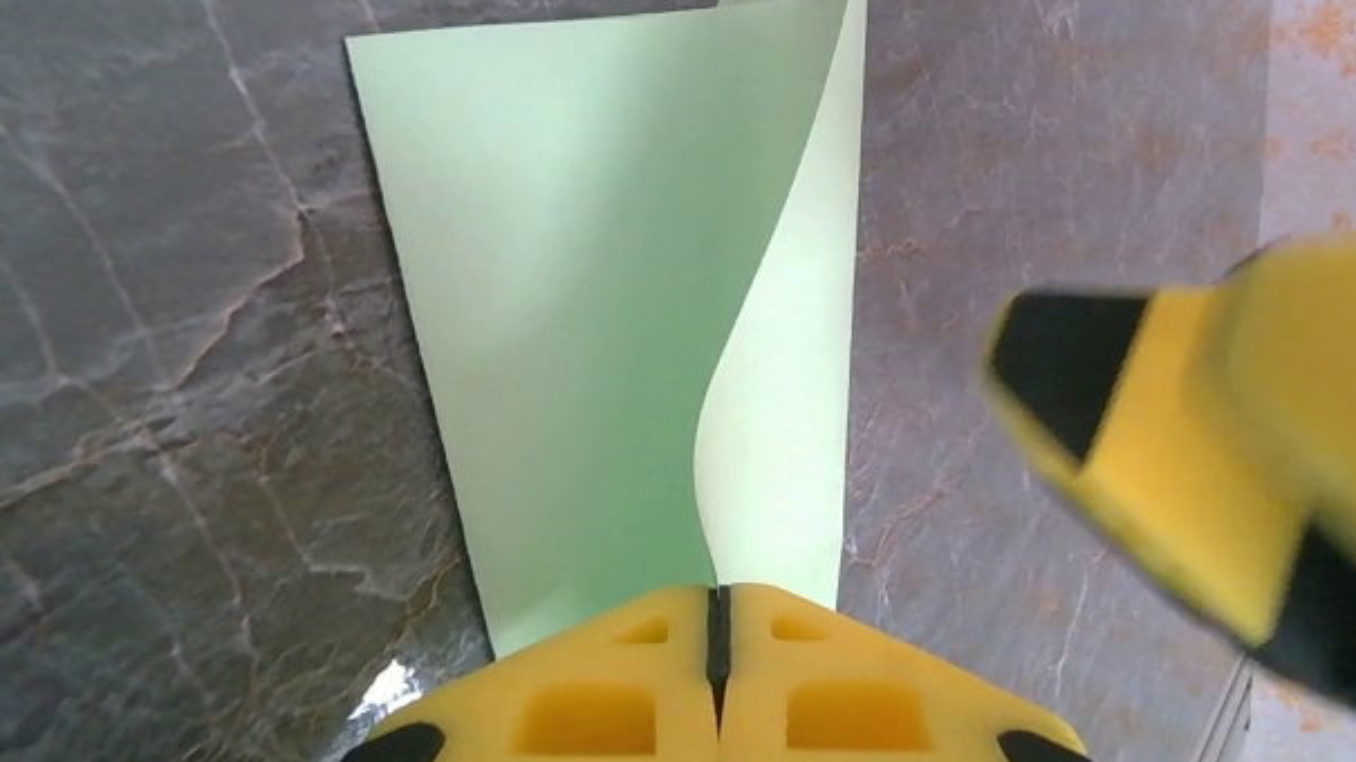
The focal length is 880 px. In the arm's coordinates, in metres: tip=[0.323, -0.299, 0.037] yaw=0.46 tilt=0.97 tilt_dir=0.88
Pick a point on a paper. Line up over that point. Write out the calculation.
Paper: at (619, 196)
Spot straight below the gripper: (559, 575)
Offset right in the picture ~ 0.012 m
Offset up in the picture ~ 0.047 m
Picture right, in the arm's axes = (cos(yaw), sin(yaw)) = (cos(0.46), sin(0.46)) = (0.896, 0.444)
Picture up, in the arm's axes = (-sin(yaw), cos(yaw)) = (-0.444, 0.896)
Move = offset right * picture right + offset up * picture up = 0.012 * (0.896, 0.444) + 0.047 * (-0.444, 0.896) = (-0.010, 0.047) m
New position = tip + move = (0.323, -0.299) + (-0.010, 0.047) = (0.313, -0.252) m
Length of the move = sqrt((-0.010)**2 + 0.047**2) = 0.048 m
Already lined up (within 0.02 m)? 0.048 >= 0.02, so no
